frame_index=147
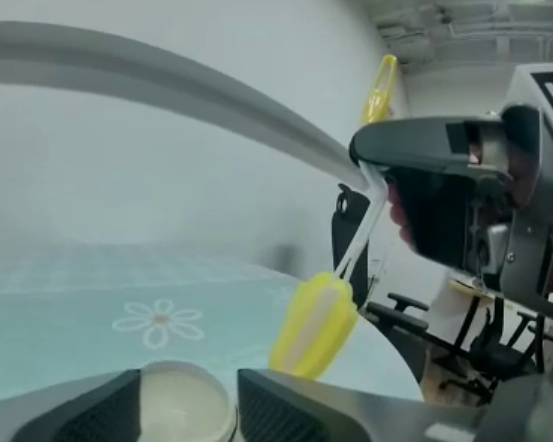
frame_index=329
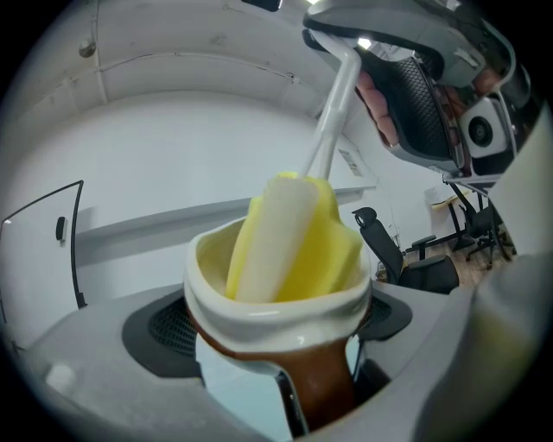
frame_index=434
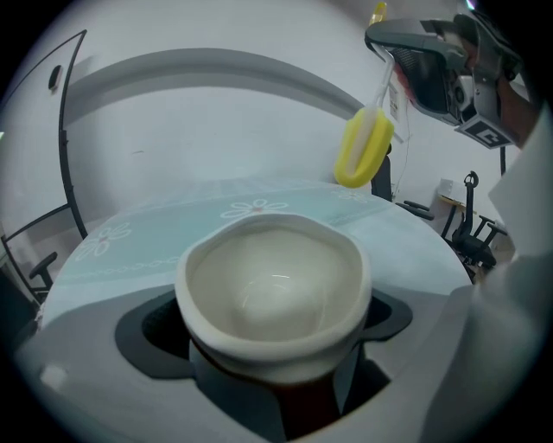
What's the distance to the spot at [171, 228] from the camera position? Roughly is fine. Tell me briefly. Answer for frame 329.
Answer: Close to 3 feet.
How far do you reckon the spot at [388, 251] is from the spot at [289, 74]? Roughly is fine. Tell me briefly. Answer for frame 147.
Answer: Approximately 8 feet.
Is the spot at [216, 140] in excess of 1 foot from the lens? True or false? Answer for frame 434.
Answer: True.
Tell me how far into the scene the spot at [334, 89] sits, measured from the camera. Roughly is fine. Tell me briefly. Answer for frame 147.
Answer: About 6 feet from the camera.
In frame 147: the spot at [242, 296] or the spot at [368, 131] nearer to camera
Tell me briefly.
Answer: Going with the spot at [368, 131].
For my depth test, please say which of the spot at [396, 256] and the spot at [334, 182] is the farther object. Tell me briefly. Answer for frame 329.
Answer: That's the spot at [334, 182].
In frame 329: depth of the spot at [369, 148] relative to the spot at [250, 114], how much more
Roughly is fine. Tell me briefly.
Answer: 3 feet, approximately.
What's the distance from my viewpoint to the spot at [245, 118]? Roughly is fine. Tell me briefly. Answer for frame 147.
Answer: The depth is 4 feet.
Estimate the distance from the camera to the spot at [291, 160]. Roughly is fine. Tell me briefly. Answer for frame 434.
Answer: 3 feet, roughly.
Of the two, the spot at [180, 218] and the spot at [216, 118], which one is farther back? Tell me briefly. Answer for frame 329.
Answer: The spot at [216, 118] is further.
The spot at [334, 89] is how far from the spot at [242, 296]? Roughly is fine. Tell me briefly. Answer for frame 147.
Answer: I get 6 feet.
